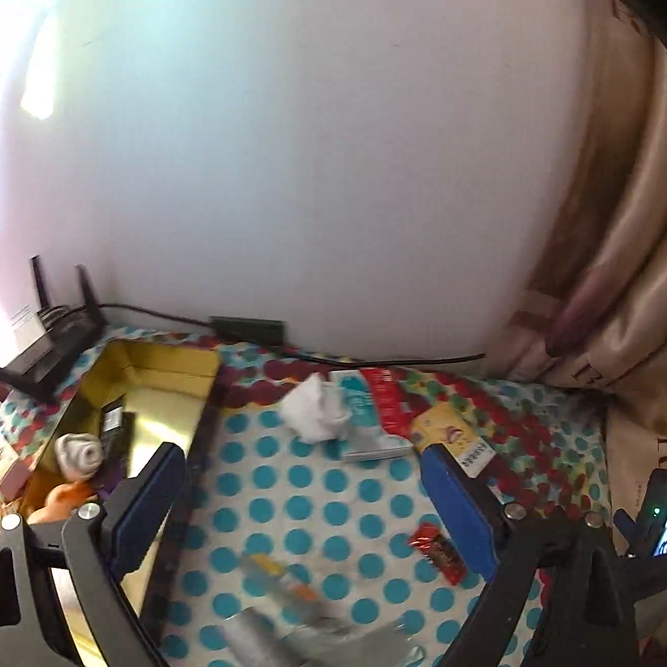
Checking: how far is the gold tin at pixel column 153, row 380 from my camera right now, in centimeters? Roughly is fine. Approximately 36 cm.
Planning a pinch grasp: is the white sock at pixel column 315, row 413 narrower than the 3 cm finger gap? No.
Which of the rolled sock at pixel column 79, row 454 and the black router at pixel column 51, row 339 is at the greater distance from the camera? The black router.
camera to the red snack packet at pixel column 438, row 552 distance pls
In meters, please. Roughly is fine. Approximately 0.23 m.
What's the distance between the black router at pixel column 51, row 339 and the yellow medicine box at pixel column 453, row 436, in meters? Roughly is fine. Approximately 0.54 m.
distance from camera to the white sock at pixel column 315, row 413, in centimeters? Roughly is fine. Approximately 29 cm.
